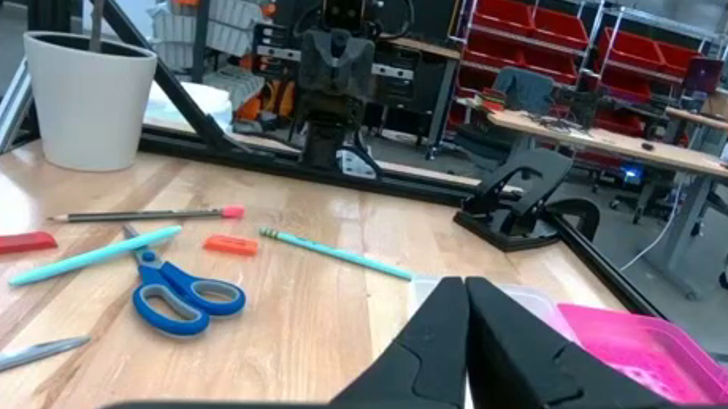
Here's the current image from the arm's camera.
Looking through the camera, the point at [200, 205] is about 0.598 meters away.
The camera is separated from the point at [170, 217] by 0.547 meters.
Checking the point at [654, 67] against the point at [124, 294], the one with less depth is the point at [124, 294].
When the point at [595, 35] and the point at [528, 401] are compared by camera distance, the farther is the point at [595, 35].
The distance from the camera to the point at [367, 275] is 0.511 meters.
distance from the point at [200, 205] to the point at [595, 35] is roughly 4.678 meters
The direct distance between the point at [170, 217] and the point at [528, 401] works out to 0.533 meters.
